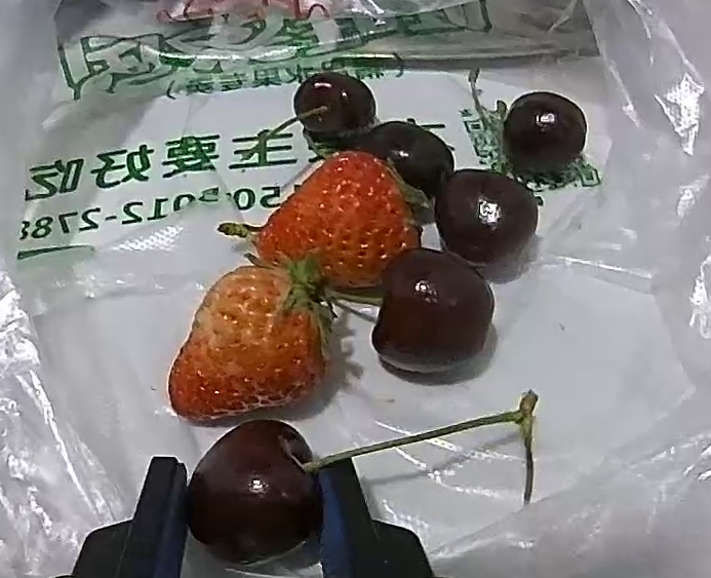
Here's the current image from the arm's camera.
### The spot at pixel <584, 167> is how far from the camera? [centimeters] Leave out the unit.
20.1

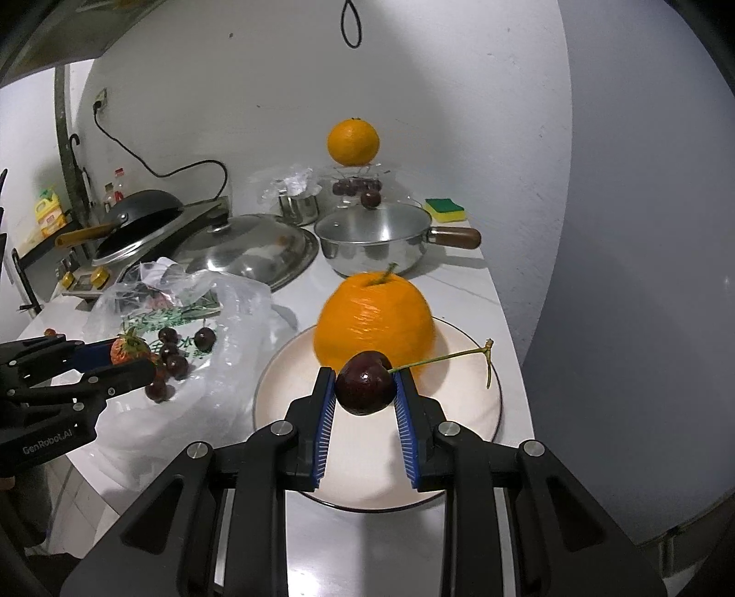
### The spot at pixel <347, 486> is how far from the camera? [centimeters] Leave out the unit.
15.8

